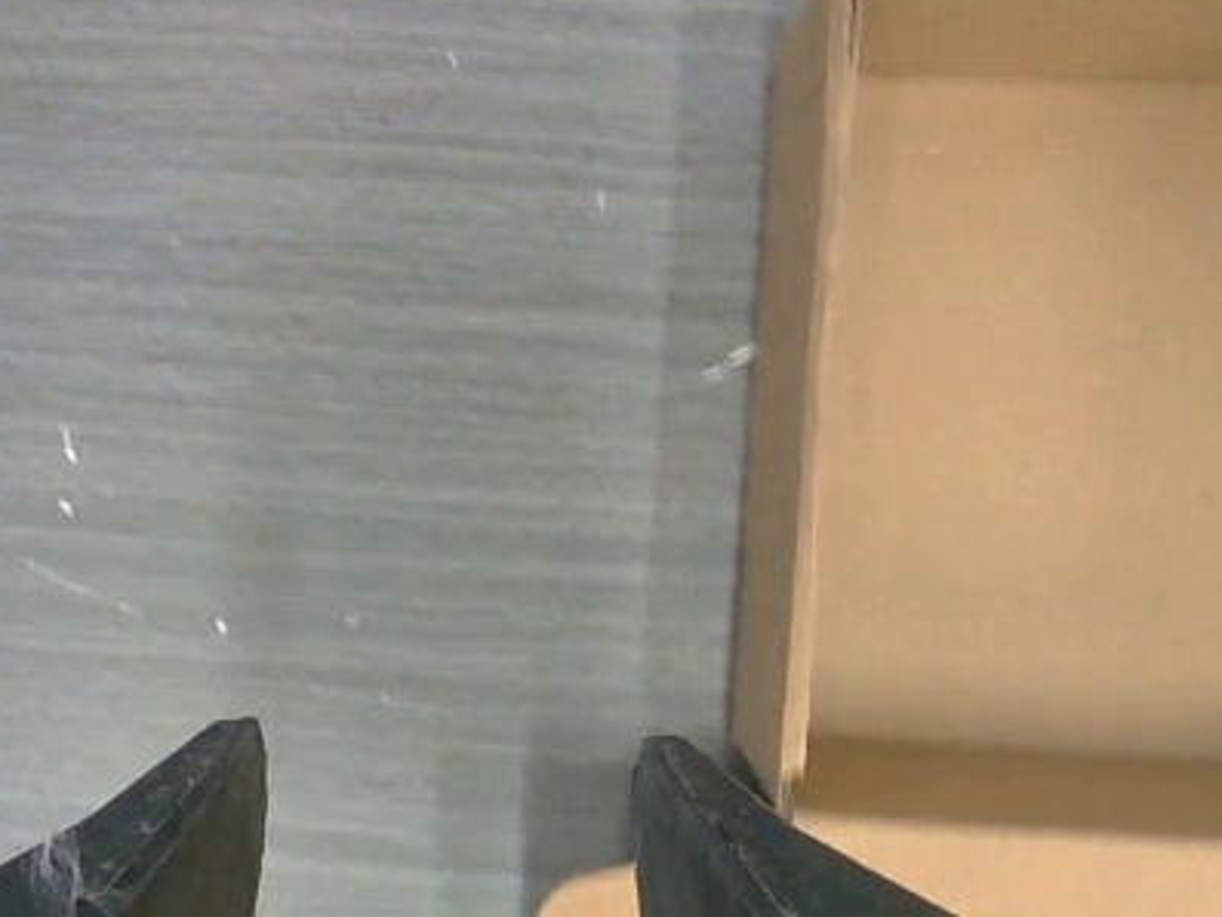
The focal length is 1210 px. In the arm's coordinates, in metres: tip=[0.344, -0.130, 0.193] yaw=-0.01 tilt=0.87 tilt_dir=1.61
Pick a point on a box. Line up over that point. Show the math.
Box: at (1085, 644)
Where the gripper would land: (482, 659)
Error right in the image ~ 0.160 m
Error up in the image ~ 0.007 m
Image right, in the arm's axes = (cos(yaw), sin(yaw)) = (cos(-0.01), sin(-0.01)) = (1.000, -0.010)
Image up, in the arm's axes = (-sin(yaw), cos(yaw)) = (0.010, 1.000)
Move = error right * image right + error up * image up = 0.160 * (1.000, -0.010) + 0.007 * (0.010, 1.000) = (0.160, 0.005) m
Target = tip + move = (0.344, -0.130) + (0.160, 0.005) = (0.504, -0.125) m
Distance to move = sqrt(0.160**2 + 0.005**2) = 0.160 m
Lined up before moving (within 0.02 m)? 0.160 >= 0.02, so no
